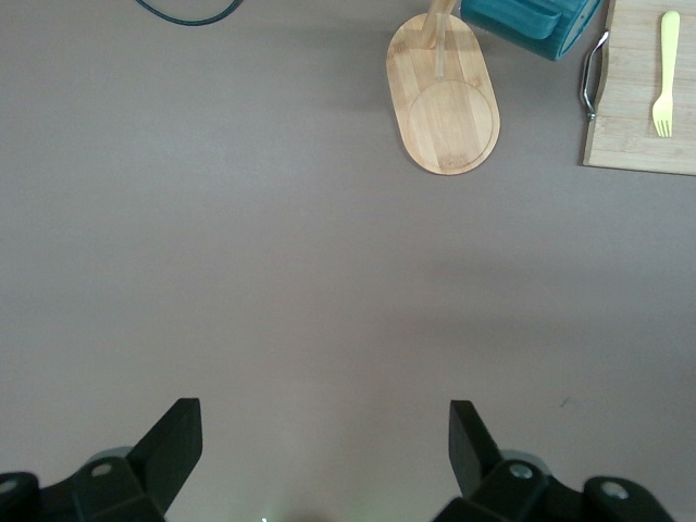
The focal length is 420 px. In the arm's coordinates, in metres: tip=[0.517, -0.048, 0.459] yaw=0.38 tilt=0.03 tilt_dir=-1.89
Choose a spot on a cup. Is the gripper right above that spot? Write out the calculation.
Cup: pixel (521, 21)
Going straight down, the gripper lands at: (351, 272)
Gap right in the picture ≈ 0.152 m
Gap up in the picture ≈ 0.241 m
Picture right, in the arm's axes = (cos(yaw), sin(yaw)) = (cos(0.38), sin(0.38)) = (0.929, 0.371)
Picture up, in the arm's axes = (-sin(yaw), cos(yaw)) = (-0.371, 0.929)
Move = gap right · picture right + gap up · picture up = 0.152 · (0.929, 0.371) + 0.241 · (-0.371, 0.929) = (0.052, 0.280) m
Goal = tip + move = (0.517, -0.048) + (0.052, 0.280) = (0.569, 0.232) m
Length of the move = √(0.052² + 0.280²) = 0.285 m
Lined up (within 0.02 m)? 0.285 ≥ 0.02, so no
